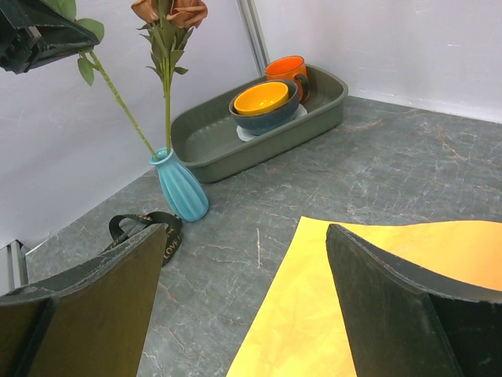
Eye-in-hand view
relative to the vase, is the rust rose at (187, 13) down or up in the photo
up
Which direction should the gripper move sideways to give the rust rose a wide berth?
right
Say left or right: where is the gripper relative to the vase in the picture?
right
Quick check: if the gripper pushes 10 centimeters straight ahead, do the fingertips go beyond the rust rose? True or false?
False
